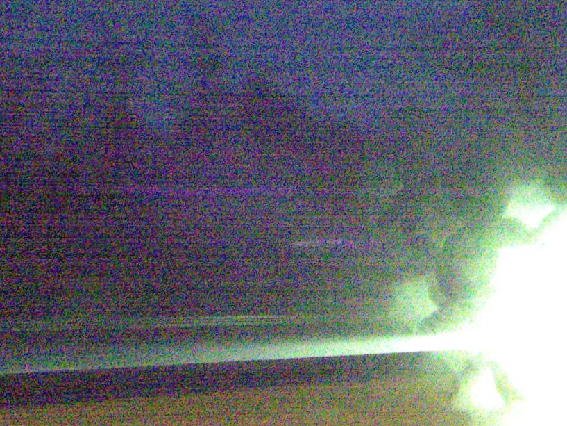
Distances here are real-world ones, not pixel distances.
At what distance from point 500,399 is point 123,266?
194 feet

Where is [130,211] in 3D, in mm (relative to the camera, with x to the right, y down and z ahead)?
(-12495, 16, 62005)

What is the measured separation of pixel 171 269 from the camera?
58.1m

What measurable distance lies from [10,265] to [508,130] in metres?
34.4

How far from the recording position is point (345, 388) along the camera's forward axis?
329 centimetres

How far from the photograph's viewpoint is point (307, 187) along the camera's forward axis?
61.2 m

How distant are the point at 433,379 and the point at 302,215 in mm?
57745

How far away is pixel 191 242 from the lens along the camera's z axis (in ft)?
185

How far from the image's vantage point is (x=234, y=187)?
5597 cm

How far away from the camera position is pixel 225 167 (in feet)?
181

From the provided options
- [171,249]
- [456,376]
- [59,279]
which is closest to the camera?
[456,376]

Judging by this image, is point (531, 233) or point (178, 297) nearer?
point (178, 297)

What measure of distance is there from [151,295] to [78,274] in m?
4.01

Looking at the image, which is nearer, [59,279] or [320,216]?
[59,279]

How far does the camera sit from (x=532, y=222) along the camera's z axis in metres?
41.9

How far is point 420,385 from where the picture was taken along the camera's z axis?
11.2ft

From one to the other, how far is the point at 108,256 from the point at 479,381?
198 feet

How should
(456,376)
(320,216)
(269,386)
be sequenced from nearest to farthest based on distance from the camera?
(269,386) < (456,376) < (320,216)

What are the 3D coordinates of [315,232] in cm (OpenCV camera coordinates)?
(293, 161, 6104)

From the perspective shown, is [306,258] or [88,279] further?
[306,258]

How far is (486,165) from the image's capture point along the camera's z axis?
44.6 meters

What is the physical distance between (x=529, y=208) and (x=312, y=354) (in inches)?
1570

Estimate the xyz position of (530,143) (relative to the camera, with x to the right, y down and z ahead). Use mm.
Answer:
(15708, -4386, 42025)
